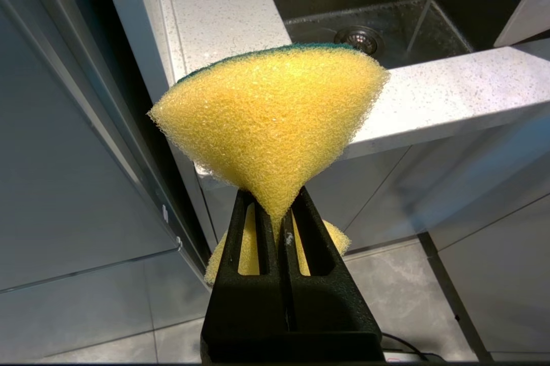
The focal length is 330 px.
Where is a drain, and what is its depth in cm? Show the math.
Location: (359, 36)
Edges: (339, 30), (383, 46)
Size in the image = sqrt((383 - 339)^2 + (46 - 30)^2) = 47 px
Physical size ≈ 11.2 cm
Depth = focal length * physical size / size in the image = 330 * 11.2 / 47 = 78.6 cm
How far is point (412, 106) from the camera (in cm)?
41.0
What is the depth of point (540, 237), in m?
0.66
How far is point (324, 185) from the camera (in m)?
0.53
